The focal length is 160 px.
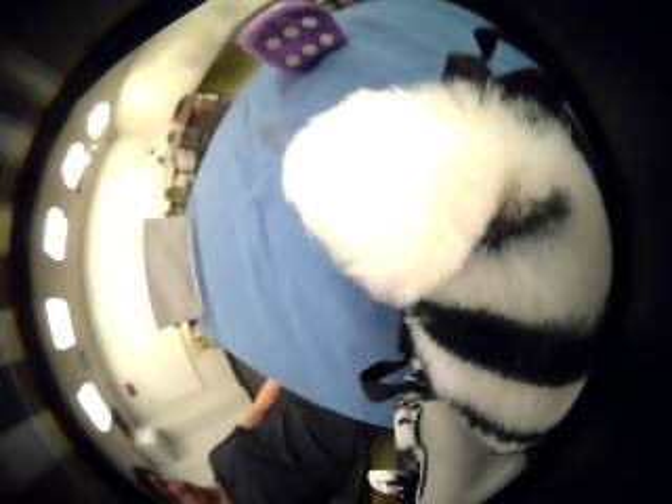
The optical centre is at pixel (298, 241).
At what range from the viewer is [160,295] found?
354 mm

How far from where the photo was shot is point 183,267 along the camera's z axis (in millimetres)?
419

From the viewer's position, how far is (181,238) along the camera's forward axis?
0.436m

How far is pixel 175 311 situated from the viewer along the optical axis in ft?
1.204

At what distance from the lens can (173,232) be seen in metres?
0.424

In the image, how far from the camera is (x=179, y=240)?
1.417 ft
